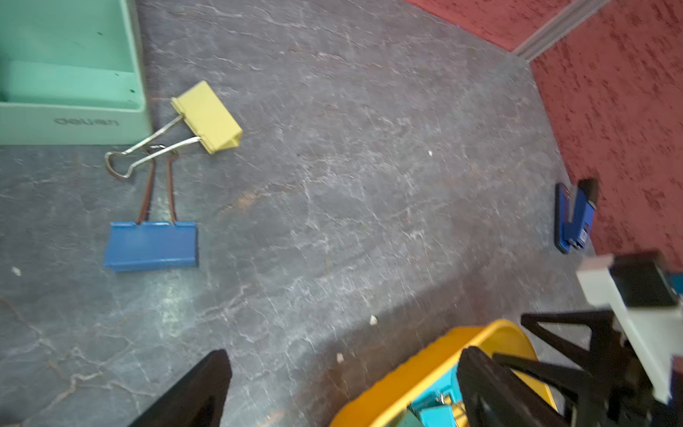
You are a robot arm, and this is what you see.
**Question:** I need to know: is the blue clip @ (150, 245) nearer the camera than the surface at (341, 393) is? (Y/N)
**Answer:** Y.

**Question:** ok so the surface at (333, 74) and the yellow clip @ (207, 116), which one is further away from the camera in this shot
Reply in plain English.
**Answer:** Checking the surface at (333, 74) against the yellow clip @ (207, 116), the farther from the camera turns out to be the surface at (333, 74).

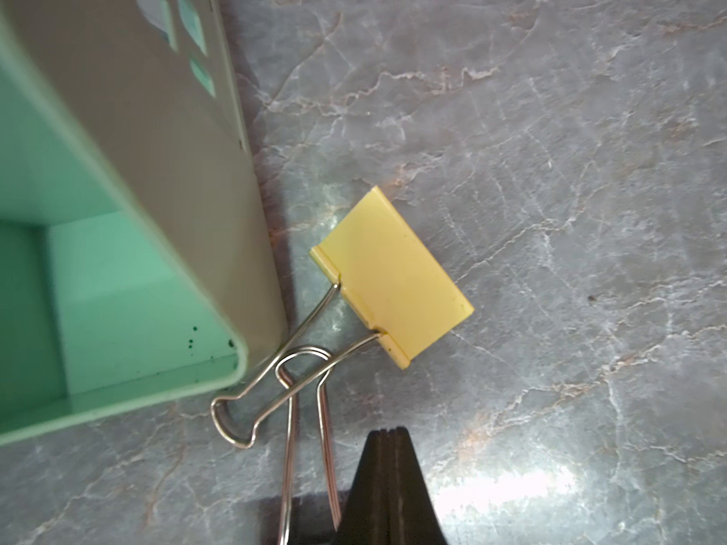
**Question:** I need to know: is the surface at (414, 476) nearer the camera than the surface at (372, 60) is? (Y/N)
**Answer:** Y.

